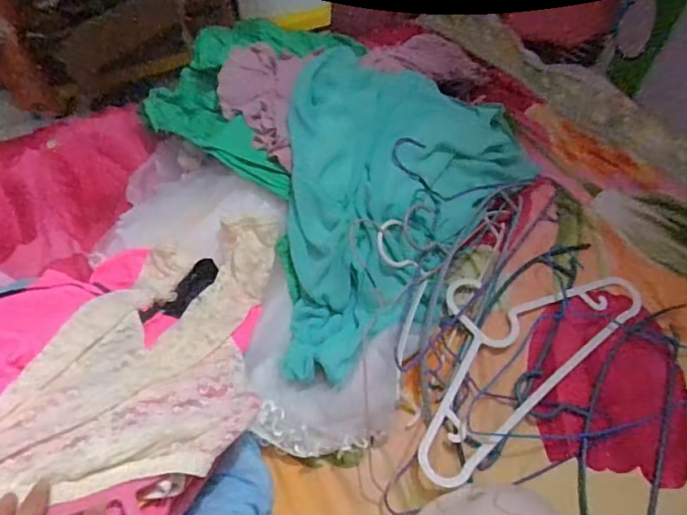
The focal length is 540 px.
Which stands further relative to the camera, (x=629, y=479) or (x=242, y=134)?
(x=242, y=134)

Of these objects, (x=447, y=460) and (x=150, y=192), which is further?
(x=150, y=192)

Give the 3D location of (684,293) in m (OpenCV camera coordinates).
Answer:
(0.437, 0.046, 0.693)

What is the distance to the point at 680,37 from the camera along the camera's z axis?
30.64 inches

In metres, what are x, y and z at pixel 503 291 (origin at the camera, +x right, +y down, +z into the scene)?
(0.210, 0.044, 0.706)

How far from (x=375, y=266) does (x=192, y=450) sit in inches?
10.94

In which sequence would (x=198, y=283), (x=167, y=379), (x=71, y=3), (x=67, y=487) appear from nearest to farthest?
1. (x=67, y=487)
2. (x=167, y=379)
3. (x=198, y=283)
4. (x=71, y=3)

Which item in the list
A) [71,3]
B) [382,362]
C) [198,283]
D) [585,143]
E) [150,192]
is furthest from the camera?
[71,3]

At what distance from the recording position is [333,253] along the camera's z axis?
626 millimetres

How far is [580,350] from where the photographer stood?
0.664 metres

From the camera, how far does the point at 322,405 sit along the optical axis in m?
0.590

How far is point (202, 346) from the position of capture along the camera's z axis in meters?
0.565

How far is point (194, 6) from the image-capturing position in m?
1.628

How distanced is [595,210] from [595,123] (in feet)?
0.494

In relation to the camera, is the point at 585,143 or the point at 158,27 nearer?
the point at 585,143

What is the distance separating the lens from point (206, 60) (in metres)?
0.861

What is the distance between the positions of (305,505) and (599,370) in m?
0.383

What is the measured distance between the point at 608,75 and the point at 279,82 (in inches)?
20.53

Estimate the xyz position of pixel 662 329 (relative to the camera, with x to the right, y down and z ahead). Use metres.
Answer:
(0.400, 0.090, 0.678)

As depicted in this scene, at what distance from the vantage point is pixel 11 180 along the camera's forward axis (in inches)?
31.19

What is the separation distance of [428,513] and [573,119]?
0.645 metres

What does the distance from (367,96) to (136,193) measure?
34.6 cm

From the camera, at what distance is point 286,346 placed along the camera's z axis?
2.061 ft
